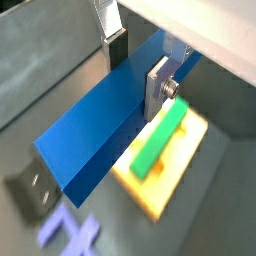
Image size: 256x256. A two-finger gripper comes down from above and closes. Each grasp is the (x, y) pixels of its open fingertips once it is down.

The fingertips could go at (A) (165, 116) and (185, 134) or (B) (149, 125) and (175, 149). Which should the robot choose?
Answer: B

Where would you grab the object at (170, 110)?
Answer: [[150, 130], [170, 149]]

